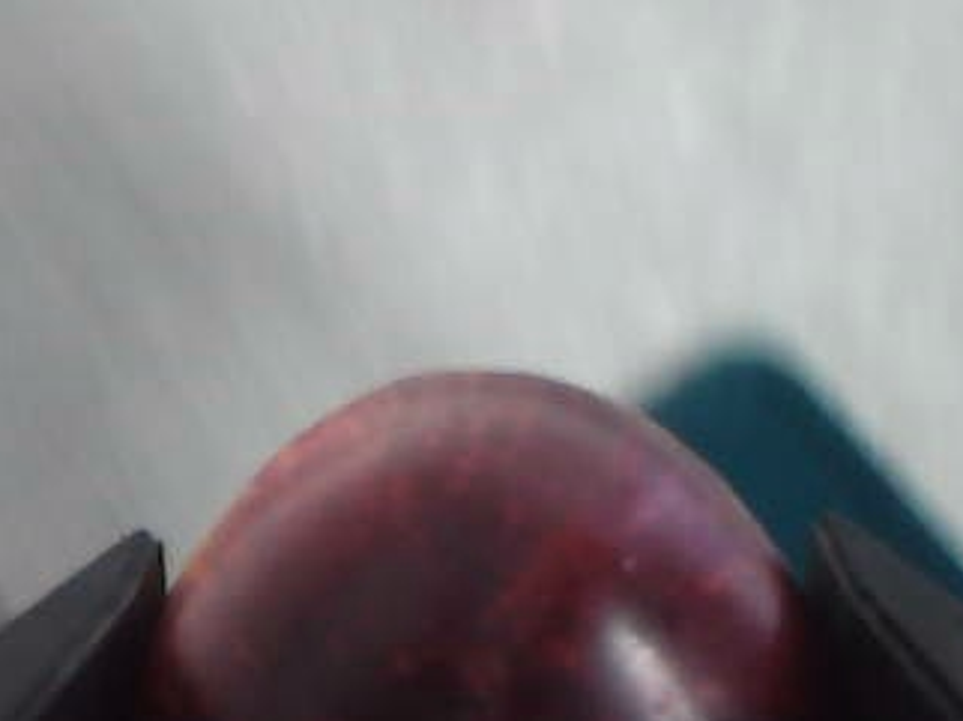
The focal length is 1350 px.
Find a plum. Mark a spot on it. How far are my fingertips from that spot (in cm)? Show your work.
Where the fingertips would meet: at (503, 564), depth ≈ 12.3 cm
Plum: at (497, 668), depth ≈ 8.9 cm
Forward = object depth - fingertip depth = 8.9 - 12.3 = -3.4 cm
Right of the fingertips ≈ -0.1 cm
Down from the fingertips ≈ -0.2 cm
Straight-line distance = √(forward² + right² + down²) = √((-3.4)² + (-0.1)² + (-0.2)²) = 3.4 cm
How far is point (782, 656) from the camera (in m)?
0.10
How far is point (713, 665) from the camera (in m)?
0.09
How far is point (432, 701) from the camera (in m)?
0.09
